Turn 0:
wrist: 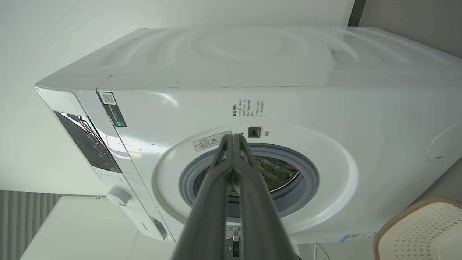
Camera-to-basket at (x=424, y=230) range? 40.8 cm.
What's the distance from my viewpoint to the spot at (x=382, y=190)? 43.0 cm.
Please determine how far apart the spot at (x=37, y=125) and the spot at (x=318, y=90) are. 153.0 cm.
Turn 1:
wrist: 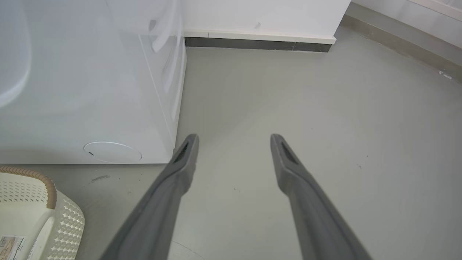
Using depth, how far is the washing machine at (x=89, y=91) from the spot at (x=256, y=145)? 42.0 cm.
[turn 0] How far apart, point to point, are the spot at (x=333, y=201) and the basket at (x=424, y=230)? 21.0 cm.
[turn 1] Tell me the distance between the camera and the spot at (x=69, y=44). 19.5 cm.
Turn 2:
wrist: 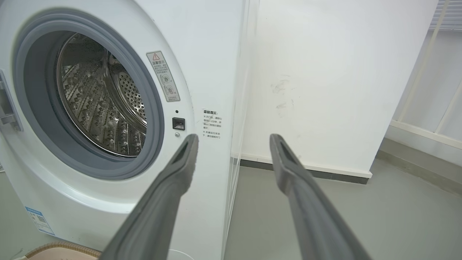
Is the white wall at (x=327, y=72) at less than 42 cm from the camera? No.
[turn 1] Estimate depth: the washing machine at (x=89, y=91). 25.2 cm.
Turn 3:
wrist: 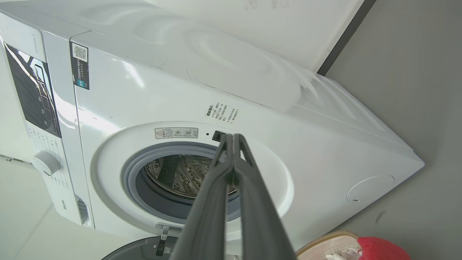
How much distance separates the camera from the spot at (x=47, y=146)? 36.5 cm.
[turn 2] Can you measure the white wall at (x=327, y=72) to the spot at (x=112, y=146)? 87.5 cm.
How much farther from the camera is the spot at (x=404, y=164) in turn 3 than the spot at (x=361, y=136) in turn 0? 6.8 cm.
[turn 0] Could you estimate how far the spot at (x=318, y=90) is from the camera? 26.5 cm.
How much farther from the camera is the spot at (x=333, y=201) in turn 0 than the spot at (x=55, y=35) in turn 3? 26.1 cm.
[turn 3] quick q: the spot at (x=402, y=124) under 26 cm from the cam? No.
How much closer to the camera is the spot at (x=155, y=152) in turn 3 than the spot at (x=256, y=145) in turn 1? 17.2 cm.
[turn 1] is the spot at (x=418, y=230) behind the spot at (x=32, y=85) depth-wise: Yes.
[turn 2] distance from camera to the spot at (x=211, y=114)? 29.1 cm.
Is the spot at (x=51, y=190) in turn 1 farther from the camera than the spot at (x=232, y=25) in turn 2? Yes.
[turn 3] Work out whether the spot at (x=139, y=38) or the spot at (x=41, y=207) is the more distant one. The spot at (x=41, y=207).
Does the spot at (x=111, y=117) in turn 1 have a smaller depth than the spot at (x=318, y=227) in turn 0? Yes.
